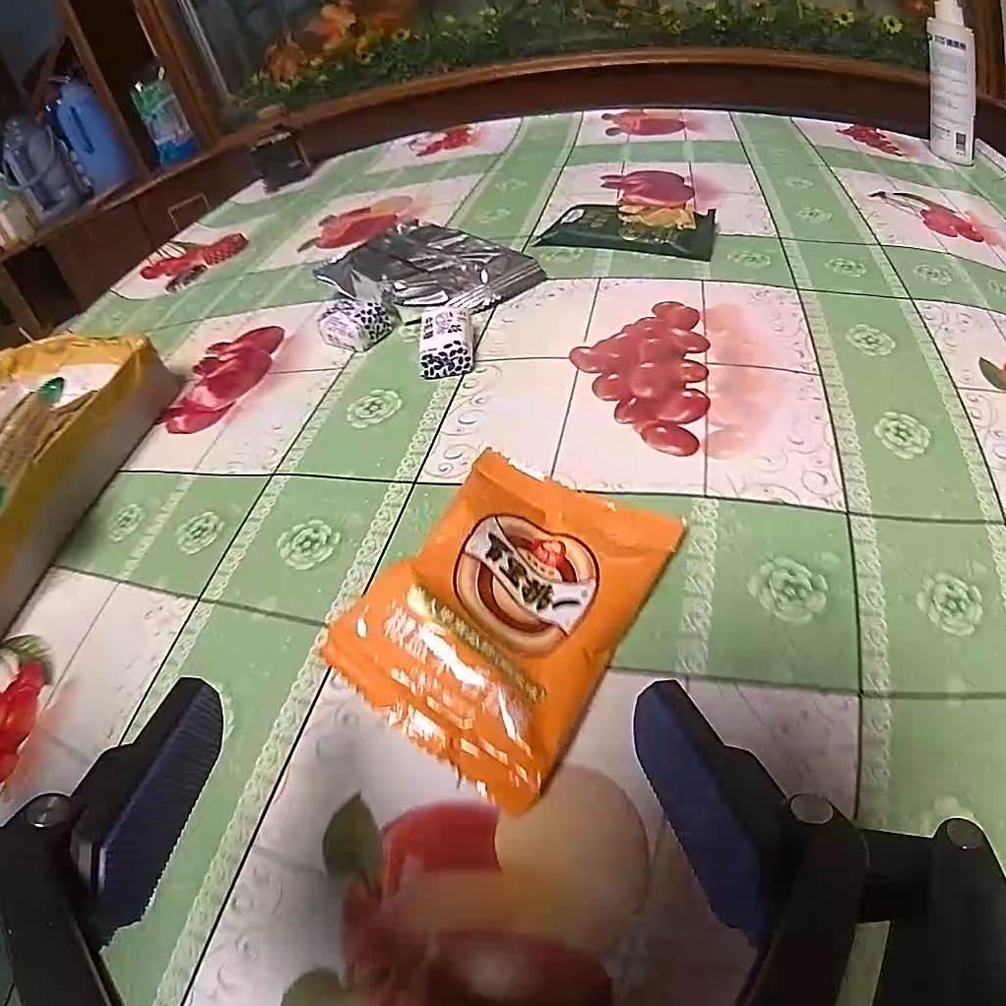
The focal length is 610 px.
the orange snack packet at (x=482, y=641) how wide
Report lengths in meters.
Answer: About 0.056 meters
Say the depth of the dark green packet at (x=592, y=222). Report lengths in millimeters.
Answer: About 285 millimeters
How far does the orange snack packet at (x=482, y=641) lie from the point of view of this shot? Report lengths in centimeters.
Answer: About 14.1 centimeters
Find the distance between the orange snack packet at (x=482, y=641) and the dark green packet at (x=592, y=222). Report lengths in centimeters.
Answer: About 24.8 centimeters
